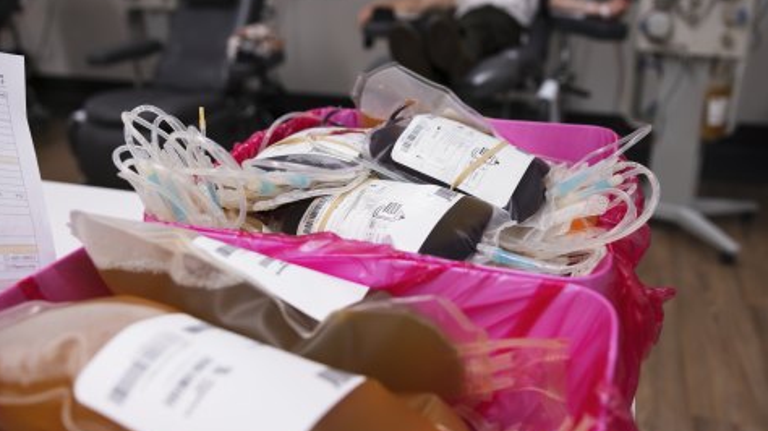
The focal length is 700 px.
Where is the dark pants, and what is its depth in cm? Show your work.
Position in the image: (454, 42)
Edges: (391, 54), (522, 28)
Size in the image = sqrt((522 - 391)^2 + (54 - 28)^2) = 134 px
Real size: about 58.2 cm
Depth = focal length * real size / size in the image = 700 * 58.2 / 134 = 304.0 cm
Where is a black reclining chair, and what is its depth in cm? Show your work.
Position in the image: (519, 60)
Edges: (366, 47), (626, 34)
Size in the image = sqrt((626 - 366)^2 + (47 - 34)^2) = 260 px
Real size: about 111.8 cm
Depth = focal length * real size / size in the image = 700 * 111.8 / 260 = 301.0 cm
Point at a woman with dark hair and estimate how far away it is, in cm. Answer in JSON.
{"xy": [482, 10], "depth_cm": 366.0}
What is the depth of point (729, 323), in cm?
262.0
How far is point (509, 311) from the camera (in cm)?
102.5
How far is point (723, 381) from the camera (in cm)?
235.4
